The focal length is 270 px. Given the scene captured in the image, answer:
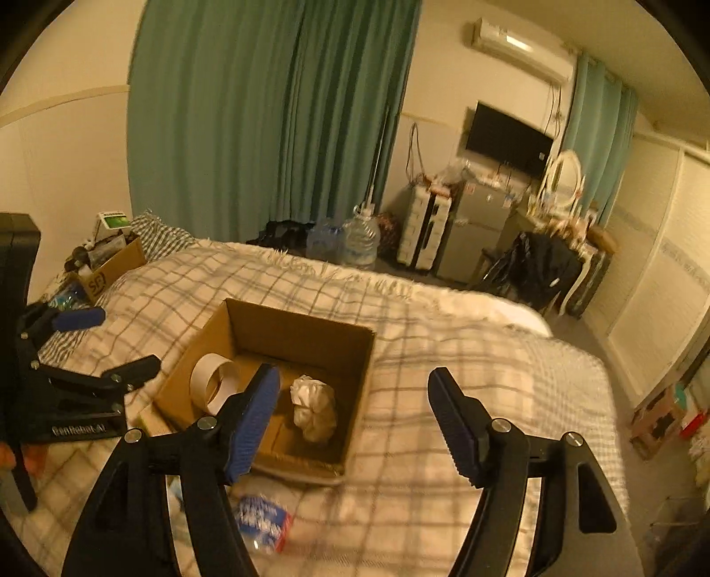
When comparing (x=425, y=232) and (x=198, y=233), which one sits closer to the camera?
(x=198, y=233)

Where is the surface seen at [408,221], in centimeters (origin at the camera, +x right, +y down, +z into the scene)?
(37.9, -53.5, 184.8)

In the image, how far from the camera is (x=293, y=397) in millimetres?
338

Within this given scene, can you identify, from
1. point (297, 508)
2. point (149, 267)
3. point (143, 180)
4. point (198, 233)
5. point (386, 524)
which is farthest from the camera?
point (198, 233)

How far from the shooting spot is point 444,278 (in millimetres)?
2054

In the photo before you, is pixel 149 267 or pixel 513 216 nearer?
pixel 149 267

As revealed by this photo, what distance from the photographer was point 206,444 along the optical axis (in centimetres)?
6.6

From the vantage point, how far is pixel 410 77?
1.599 m

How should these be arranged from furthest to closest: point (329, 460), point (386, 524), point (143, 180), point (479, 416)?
1. point (143, 180)
2. point (329, 460)
3. point (386, 524)
4. point (479, 416)

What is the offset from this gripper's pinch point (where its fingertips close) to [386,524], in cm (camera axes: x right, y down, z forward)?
(3.2, 20.2, 8.5)

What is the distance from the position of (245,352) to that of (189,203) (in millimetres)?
1116

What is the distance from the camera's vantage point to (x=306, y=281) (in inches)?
22.83

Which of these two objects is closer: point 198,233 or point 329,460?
point 329,460

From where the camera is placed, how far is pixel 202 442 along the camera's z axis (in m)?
0.066

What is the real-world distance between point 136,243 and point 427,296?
79.6cm

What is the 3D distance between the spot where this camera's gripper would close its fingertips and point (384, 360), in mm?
301

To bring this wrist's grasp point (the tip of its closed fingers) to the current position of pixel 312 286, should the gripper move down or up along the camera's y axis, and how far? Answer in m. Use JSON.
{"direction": "up", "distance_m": 0.060}

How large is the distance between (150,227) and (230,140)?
3.202 ft

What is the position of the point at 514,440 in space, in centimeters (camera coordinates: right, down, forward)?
(5.0, 4.4, 6.6)

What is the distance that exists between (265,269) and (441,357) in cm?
40.6

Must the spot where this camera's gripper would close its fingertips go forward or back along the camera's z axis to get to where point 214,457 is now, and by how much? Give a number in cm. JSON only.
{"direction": "back", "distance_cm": 6.7}

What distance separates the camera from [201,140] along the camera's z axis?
1.041m

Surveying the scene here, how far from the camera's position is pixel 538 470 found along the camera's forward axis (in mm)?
60

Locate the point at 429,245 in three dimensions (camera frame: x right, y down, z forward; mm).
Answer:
(544, -380, 1918)

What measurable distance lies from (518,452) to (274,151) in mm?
2378

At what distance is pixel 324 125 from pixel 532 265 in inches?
73.84

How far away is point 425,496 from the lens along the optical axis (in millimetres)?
242
